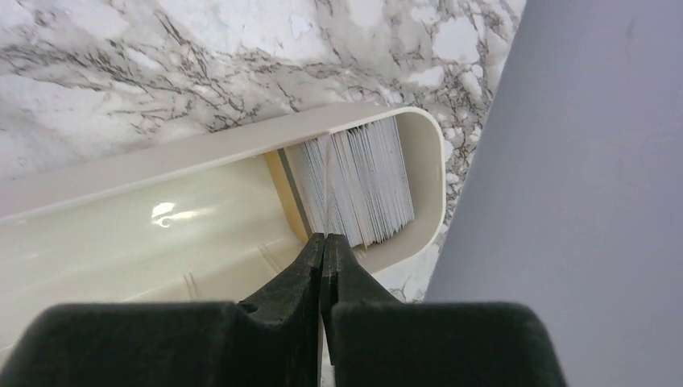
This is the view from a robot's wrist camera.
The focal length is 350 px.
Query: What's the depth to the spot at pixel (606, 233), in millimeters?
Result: 282 mm.
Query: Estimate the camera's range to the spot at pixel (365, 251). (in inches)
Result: 9.7 in.
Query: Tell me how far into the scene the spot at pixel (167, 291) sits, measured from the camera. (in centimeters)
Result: 24.0 cm.
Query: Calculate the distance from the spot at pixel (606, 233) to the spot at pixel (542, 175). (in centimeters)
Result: 7.5 cm.
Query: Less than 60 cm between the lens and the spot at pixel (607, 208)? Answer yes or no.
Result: Yes.
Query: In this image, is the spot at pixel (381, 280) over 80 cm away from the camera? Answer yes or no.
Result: No.
